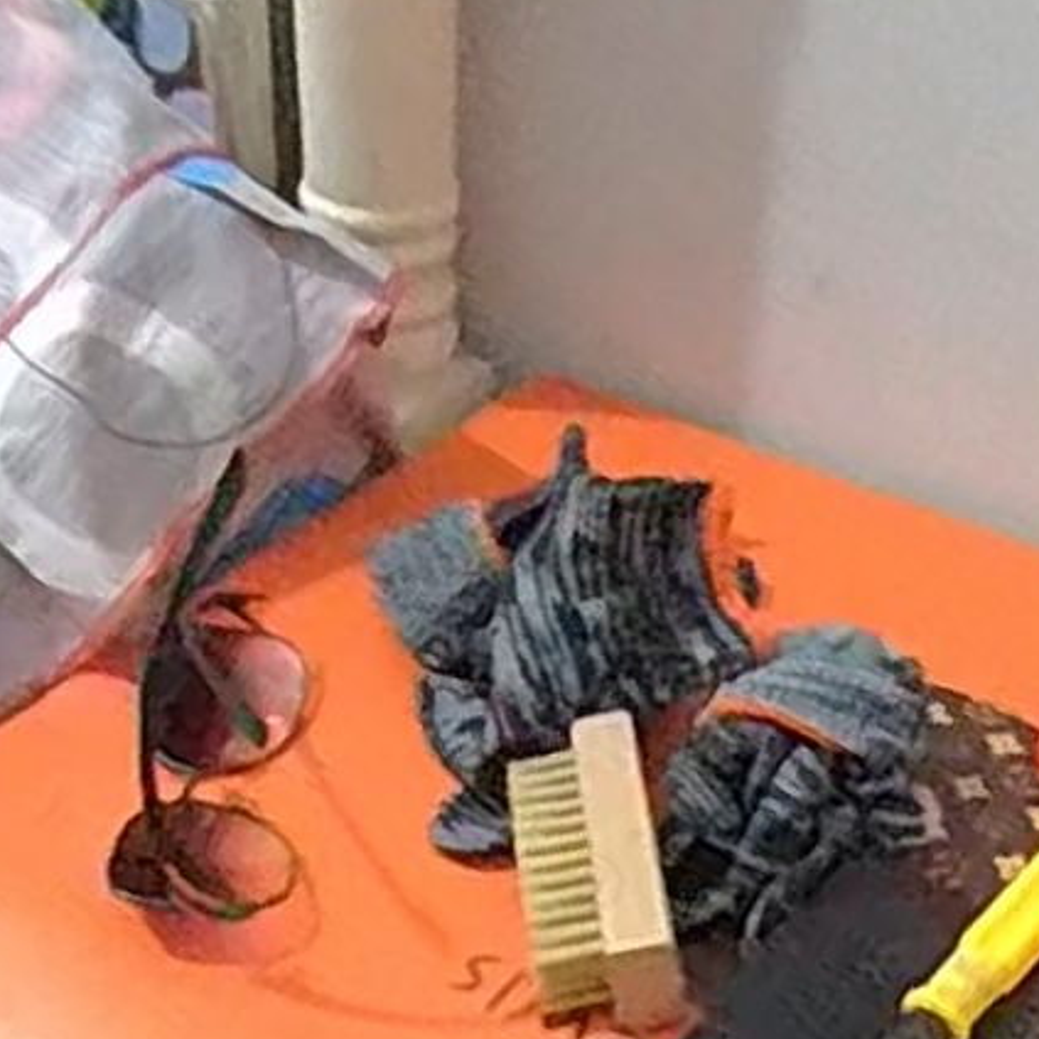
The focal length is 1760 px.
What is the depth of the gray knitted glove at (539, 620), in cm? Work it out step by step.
Edge pixels: (429, 749), (752, 561)
True span across the view ≈ 11.8 cm
Apparent span = √((752 - 429)² + (749 - 561)²) = 374 px
Depth = focal length · true span / apparent span = 1760 · 11.8 / 374 = 55.5 cm
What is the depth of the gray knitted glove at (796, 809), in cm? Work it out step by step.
Edge pixels: (778, 635), (778, 924)
True span across the view ≈ 8.5 cm
Apparent span = 924 - 635 = 289 px
Depth = focal length · true span / apparent span = 1760 · 8.5 / 289 = 51.8 cm
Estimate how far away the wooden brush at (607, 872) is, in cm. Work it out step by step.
Edge pixels: (582, 719), (641, 1034)
True span across the view ≈ 9.0 cm
Apparent span = √((641 - 582)² + (1034 - 719)²) = 320 px
Depth = focal length · true span / apparent span = 1760 · 9.0 / 320 = 49.5 cm
